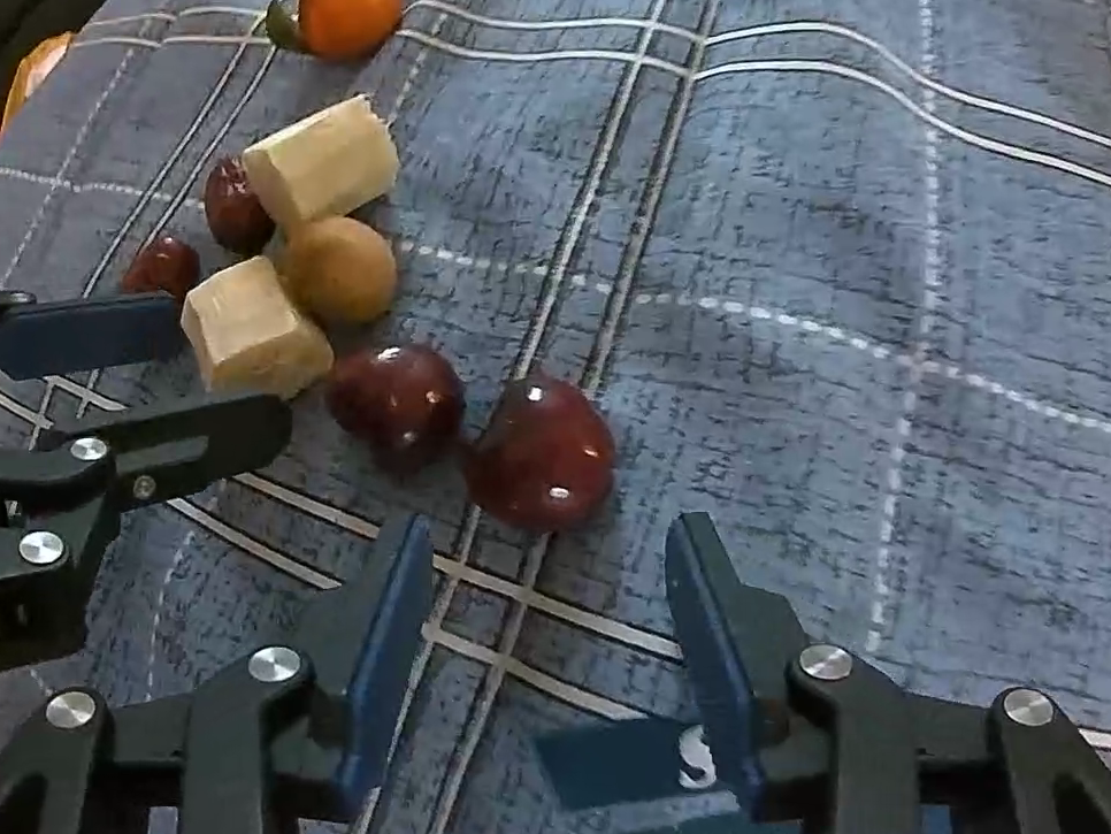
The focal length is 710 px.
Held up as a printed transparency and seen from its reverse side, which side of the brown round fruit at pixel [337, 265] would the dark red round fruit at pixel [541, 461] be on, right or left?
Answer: Left.
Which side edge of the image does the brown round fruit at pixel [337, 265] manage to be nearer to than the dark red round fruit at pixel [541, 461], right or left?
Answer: Left.
